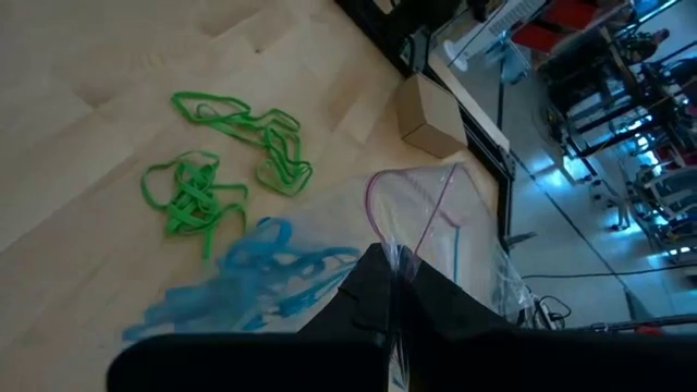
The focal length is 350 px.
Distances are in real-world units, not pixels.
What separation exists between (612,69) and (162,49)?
14.509ft

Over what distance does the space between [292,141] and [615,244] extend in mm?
4296

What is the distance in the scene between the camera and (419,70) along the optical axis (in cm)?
62.9

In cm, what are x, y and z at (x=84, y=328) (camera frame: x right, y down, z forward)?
(-17.2, 8.4, 22.5)

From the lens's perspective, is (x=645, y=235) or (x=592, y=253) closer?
(x=592, y=253)

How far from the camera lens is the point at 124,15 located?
332 mm

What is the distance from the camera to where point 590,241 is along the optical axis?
3318 mm

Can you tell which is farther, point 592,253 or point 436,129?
point 592,253

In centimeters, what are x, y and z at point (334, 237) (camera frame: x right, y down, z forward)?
(-1.9, 4.4, 38.6)

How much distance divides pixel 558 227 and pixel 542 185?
1.272 ft

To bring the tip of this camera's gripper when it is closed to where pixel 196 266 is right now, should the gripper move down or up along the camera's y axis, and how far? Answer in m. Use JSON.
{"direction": "down", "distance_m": 0.037}

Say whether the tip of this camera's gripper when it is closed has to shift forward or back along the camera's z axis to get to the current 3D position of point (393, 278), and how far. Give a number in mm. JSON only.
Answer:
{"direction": "back", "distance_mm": 25}

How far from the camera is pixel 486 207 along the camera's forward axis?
64.7cm

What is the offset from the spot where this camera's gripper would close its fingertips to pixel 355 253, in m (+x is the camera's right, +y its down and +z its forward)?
(-0.007, 0.043, 0.283)

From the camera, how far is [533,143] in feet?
11.168

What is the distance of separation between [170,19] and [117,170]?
188mm

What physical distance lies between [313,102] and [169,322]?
30.6cm

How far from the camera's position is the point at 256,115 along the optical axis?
1.273 feet

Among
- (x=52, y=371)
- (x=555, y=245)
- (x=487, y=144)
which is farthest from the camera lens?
(x=555, y=245)

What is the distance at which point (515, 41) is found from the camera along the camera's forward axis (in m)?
3.431

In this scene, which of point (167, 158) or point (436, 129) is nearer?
point (167, 158)

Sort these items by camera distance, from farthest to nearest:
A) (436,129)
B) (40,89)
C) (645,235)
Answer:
1. (645,235)
2. (436,129)
3. (40,89)

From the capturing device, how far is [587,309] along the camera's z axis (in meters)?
2.727

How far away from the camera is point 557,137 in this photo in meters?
3.900

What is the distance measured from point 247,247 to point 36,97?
193 millimetres

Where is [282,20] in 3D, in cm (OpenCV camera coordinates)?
(-9.5, -24.4, 48.4)

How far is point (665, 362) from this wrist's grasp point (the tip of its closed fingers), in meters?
0.077
